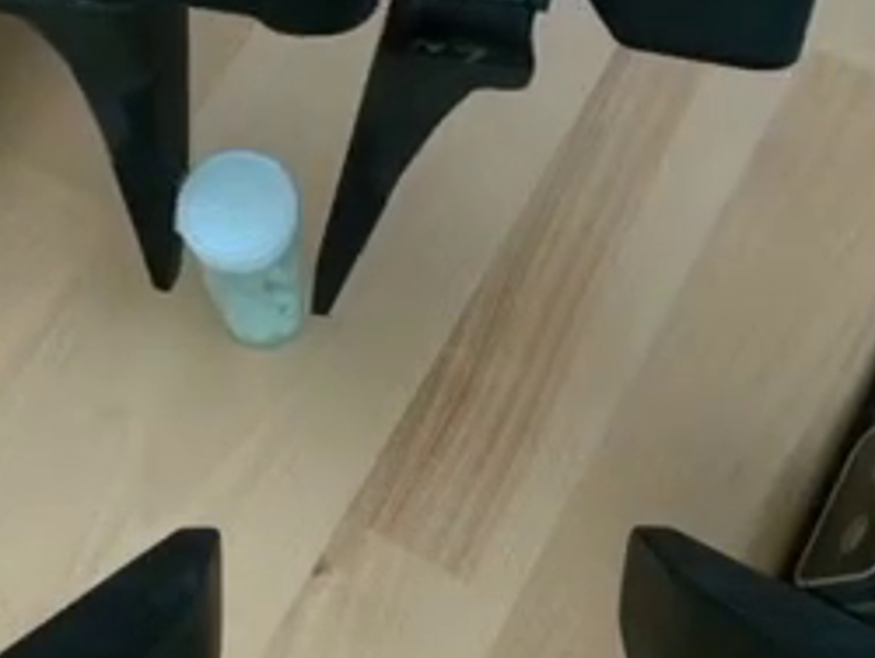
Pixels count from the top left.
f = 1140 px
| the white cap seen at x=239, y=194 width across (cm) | 2.5 |
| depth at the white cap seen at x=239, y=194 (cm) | 24.5 |
